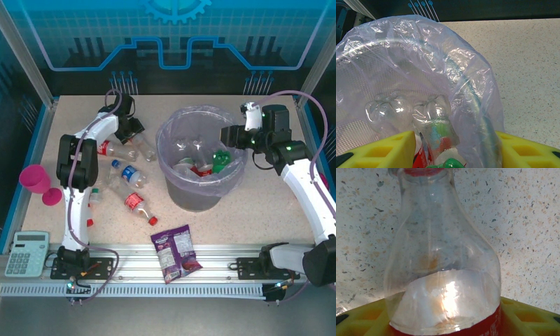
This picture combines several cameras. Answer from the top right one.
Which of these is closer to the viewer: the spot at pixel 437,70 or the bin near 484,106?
The bin near 484,106
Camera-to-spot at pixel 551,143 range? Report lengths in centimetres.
Around 27.8 cm
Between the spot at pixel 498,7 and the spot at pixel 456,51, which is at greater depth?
The spot at pixel 498,7
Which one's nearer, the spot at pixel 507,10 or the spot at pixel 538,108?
The spot at pixel 538,108
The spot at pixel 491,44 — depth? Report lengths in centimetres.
Around 44.9 cm
